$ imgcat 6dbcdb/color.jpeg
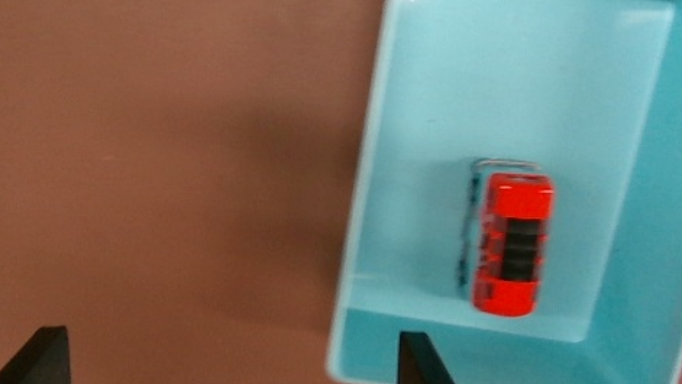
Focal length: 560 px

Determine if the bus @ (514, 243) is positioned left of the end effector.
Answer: Nope.
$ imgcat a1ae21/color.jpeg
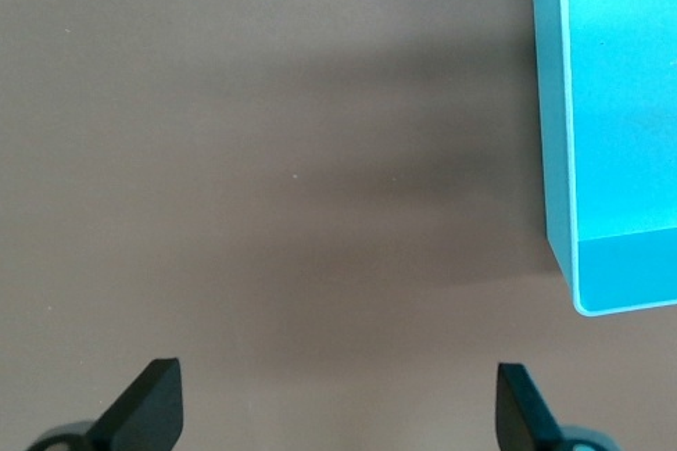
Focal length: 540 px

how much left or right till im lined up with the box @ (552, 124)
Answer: Right: 145 millimeters.
